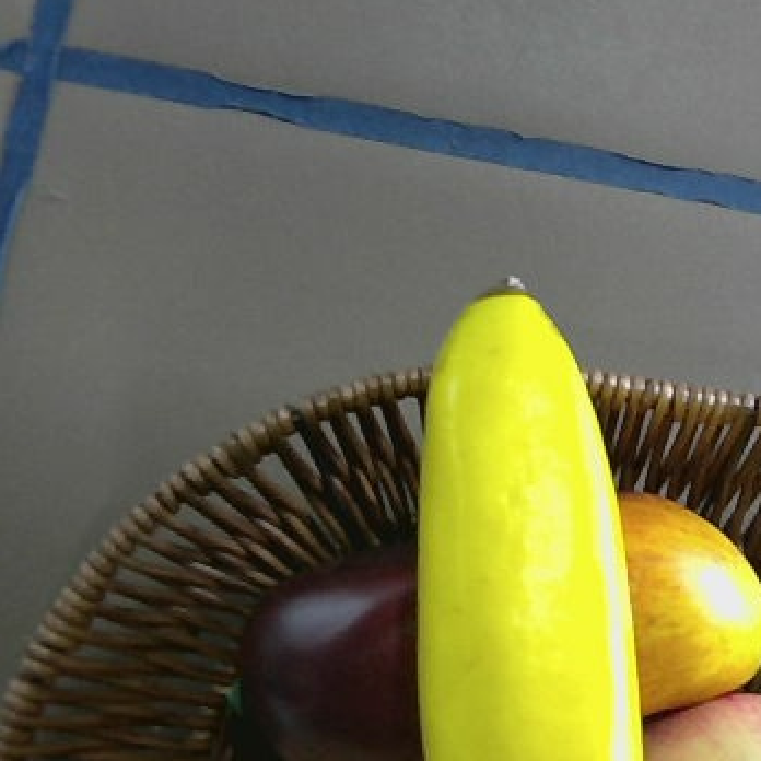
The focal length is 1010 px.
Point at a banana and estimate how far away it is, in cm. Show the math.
Position in the image: (530, 685)
Opposite edges: (421, 617), (629, 604)
Size in the image = √((629 - 421)² + (617 - 604)²) = 208 px
Real size ≈ 3.8 cm
Depth = focal length × real size / size in the image = 1010 × 3.8 / 208 = 18.5 cm
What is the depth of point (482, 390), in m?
0.20
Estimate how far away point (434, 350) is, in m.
0.28
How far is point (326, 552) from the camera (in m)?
0.26
